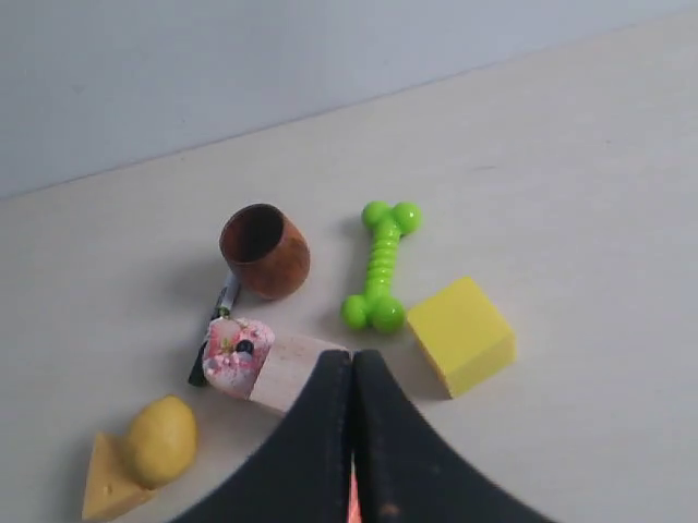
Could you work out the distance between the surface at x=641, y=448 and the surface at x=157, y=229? They're about 54.3 cm apart.
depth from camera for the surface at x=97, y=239 67.9 cm from the camera.
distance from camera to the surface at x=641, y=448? It's about 39.5 cm away.
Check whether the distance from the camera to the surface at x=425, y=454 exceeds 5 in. no
